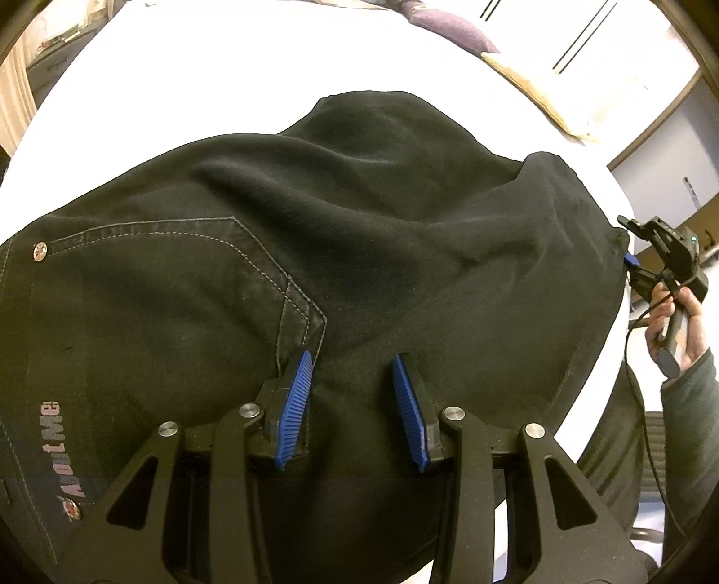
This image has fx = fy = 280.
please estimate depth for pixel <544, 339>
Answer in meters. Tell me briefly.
The distance between the lens and pixel <544, 339> is 0.148 meters.
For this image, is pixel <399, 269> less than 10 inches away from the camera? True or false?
true
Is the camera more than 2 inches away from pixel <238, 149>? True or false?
true
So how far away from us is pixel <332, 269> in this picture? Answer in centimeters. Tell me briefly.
Pixel <332, 269> is at a depth of 13.5 centimeters.
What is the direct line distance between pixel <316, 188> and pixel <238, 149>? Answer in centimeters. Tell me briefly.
The direct distance between pixel <316, 188> and pixel <238, 149> works out to 5.9 centimeters.
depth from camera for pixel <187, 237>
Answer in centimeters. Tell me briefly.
The depth of pixel <187, 237> is 12.3 centimeters.
